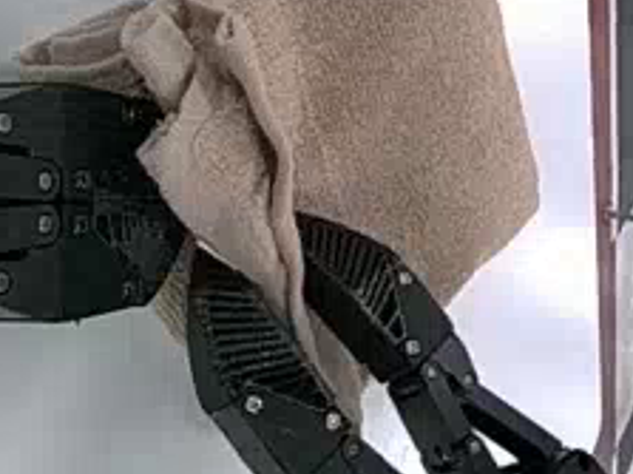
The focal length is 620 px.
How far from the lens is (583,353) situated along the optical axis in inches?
26.15

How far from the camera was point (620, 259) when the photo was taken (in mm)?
3802

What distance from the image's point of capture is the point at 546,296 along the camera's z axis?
54.3cm

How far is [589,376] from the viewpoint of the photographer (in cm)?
69.5

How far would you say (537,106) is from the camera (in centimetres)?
44.4

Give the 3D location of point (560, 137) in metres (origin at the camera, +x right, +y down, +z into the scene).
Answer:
(0.202, -0.082, 0.485)

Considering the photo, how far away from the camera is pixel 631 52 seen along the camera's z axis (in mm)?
3152

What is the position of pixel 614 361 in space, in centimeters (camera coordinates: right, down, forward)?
(213.3, 90.0, 421.7)

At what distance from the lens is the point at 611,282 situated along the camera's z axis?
3746 millimetres

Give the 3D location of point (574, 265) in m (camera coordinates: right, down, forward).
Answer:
(0.253, 0.028, 0.578)

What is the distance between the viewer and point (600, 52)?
9.140 ft

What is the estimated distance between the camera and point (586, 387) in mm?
701
